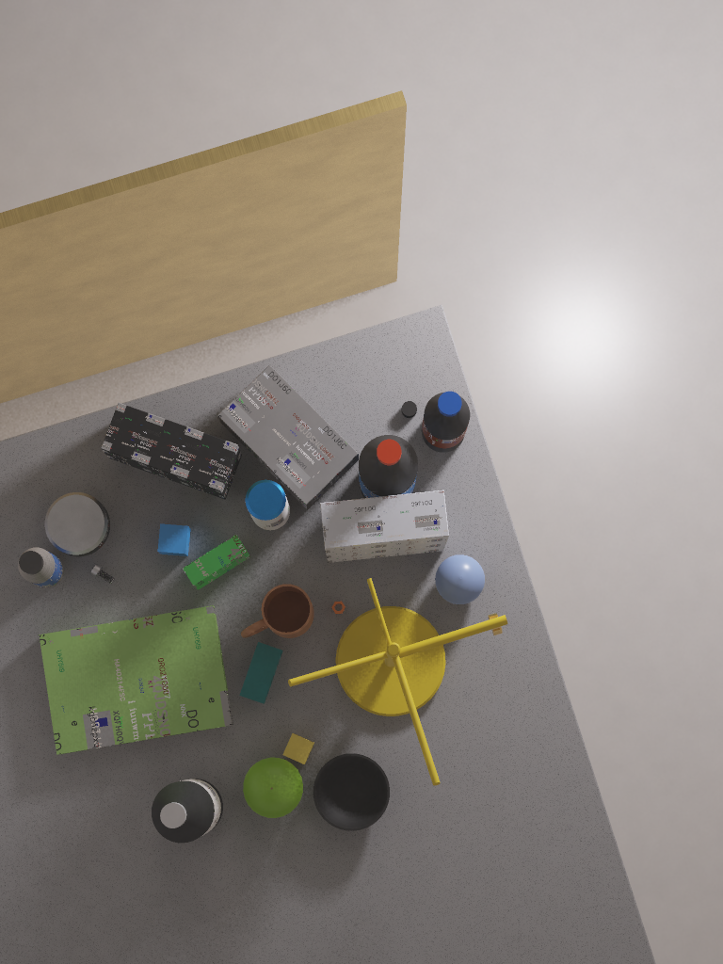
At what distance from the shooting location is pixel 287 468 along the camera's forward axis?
8.804 feet

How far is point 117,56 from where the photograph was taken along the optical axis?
3.58 metres

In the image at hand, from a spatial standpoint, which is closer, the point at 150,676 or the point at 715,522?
the point at 150,676

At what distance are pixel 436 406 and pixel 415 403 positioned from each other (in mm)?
182

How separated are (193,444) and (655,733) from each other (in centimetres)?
116.0

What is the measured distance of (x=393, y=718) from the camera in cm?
270.3

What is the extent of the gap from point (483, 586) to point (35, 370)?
101.7cm

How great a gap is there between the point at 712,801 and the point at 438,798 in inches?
34.70

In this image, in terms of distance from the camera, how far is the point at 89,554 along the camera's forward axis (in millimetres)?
2723

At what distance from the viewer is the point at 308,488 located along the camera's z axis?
2.68 meters

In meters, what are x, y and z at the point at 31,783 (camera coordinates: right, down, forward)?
(-0.442, 0.404, 2.694)

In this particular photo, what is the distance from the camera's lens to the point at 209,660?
2.69m

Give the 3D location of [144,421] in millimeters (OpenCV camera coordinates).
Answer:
(-287, -80, 2659)

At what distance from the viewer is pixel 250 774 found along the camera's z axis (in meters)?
2.64

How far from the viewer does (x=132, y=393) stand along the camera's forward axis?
3504mm

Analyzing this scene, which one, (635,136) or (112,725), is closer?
(112,725)

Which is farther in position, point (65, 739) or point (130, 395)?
point (130, 395)
